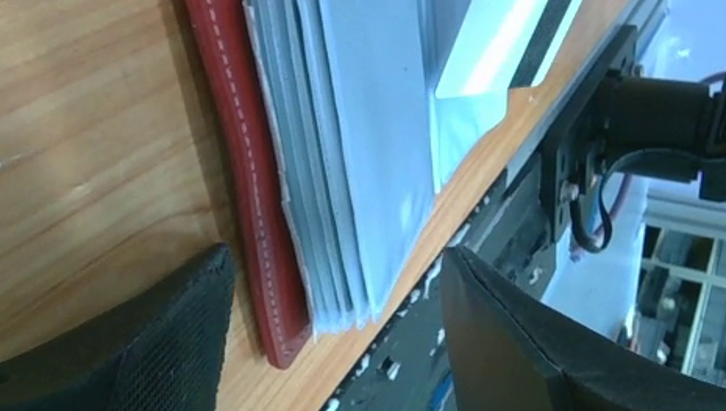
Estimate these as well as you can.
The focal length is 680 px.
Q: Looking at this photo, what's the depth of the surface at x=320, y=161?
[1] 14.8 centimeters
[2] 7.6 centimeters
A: 1
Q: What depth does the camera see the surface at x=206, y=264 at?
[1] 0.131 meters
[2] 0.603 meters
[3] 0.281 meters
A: 1
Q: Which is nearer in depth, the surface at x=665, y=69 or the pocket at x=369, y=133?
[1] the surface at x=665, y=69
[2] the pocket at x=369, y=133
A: 2
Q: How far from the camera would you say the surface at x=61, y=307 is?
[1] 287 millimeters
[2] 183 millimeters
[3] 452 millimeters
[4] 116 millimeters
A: 4
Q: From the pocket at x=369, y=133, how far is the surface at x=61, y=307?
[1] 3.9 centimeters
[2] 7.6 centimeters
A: 2
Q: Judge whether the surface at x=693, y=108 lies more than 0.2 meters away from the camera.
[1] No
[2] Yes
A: 2
